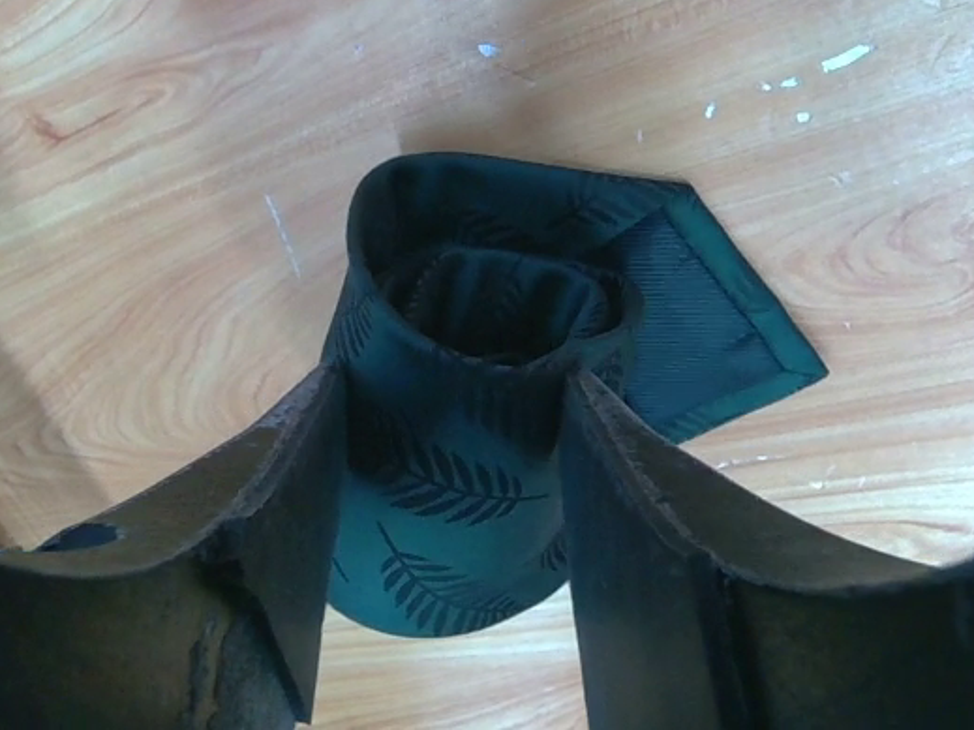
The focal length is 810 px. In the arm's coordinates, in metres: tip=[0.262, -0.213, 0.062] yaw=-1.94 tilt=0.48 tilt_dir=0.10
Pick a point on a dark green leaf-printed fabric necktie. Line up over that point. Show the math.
Dark green leaf-printed fabric necktie: at (537, 271)
Where the gripper would land: (453, 381)
Error right in the picture ≈ 0.011 m
Error up in the picture ≈ 0.010 m
Picture right, in the arm's axes = (cos(yaw), sin(yaw)) = (cos(-1.94), sin(-1.94)) = (-0.361, -0.933)
Picture up, in the arm's axes = (-sin(yaw), cos(yaw)) = (0.933, -0.361)
Move = error right * picture right + error up * picture up = 0.011 * (-0.361, -0.933) + 0.010 * (0.933, -0.361) = (0.005, -0.014) m
Target = tip + move = (0.262, -0.213) + (0.005, -0.014) = (0.267, -0.227) m
Length of the move = sqrt(0.005^2 + (-0.014)^2) = 0.015 m
Lined up before moving (within 0.02 m)? 0.015 < 0.02, so yes
